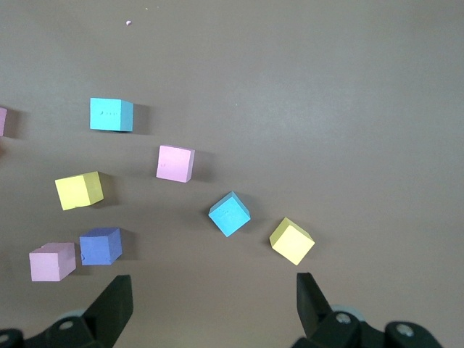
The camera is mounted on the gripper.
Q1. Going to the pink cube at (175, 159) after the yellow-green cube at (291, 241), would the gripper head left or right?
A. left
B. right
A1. A

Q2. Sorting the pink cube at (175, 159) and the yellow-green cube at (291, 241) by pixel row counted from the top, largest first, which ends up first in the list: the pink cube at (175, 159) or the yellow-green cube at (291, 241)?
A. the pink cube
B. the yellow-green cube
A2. B

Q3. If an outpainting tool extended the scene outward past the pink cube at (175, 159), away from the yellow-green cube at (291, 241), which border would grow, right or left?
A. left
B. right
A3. A

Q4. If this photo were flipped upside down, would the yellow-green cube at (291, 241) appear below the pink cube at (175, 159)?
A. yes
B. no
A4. B

